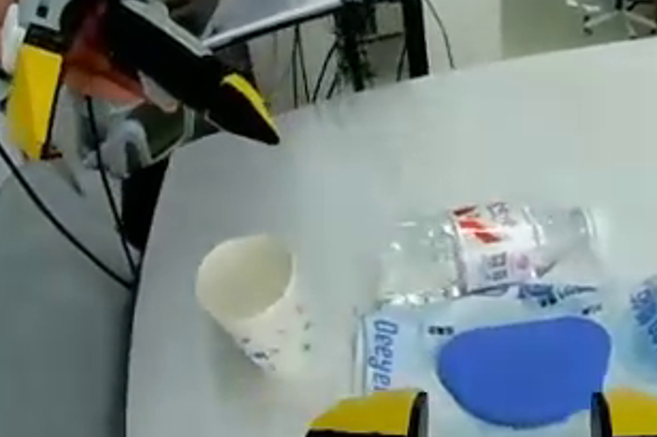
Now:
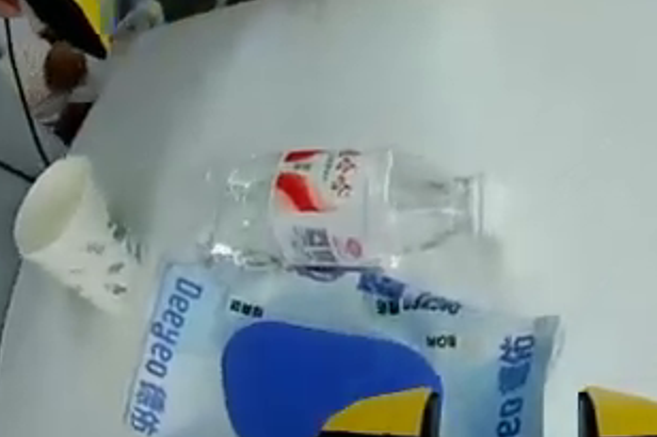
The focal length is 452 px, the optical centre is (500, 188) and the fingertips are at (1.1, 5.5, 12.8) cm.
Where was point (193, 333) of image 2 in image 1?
[403, 359]
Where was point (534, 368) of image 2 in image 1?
out of view
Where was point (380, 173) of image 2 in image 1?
[524, 213]
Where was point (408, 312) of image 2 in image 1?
[563, 299]
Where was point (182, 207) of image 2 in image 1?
[344, 275]
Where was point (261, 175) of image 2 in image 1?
[439, 229]
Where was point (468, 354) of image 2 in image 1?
[612, 311]
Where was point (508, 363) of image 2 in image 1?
[638, 309]
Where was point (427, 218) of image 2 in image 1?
[569, 235]
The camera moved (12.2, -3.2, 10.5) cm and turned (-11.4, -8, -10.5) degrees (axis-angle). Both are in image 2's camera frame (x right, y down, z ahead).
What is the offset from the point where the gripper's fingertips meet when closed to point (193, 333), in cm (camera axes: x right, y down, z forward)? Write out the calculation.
In image 1: (403, 359)
Lens distortion: too large to triangulate
Estimated depth ≈ 18.5 cm
Right of the camera ≈ -15.9 cm
Down from the camera ≈ 7.5 cm
From the fingertips = (right, down, depth) - fingertips = (-15.9, 7.5, 18.5) - (1.1, 5.5, 12.8) = (-17.0, 2.0, 5.7) cm
Would closing now pinch that exact spot? no
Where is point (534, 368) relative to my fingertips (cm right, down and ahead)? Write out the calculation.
In image 1: out of view, so can't triangulate
Estimated depth ≈ 17.6 cm
Right of the camera ≈ 1.4 cm
Down from the camera ≈ 7.5 cm
From the fingertips = (right, down, depth) - fingertips = (1.4, 7.5, 17.6) - (1.1, 5.5, 12.8) = (0.3, 2.0, 4.8) cm
Would closing now pinch that exact spot? no
